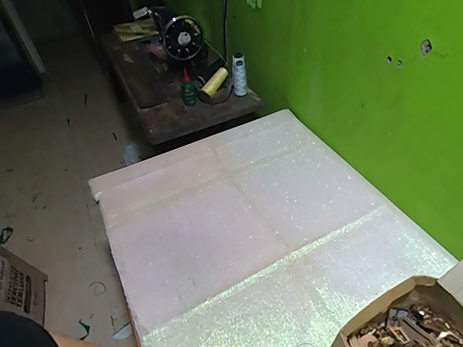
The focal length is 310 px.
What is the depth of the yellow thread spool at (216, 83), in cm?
101.5
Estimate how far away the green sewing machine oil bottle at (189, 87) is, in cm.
99.7
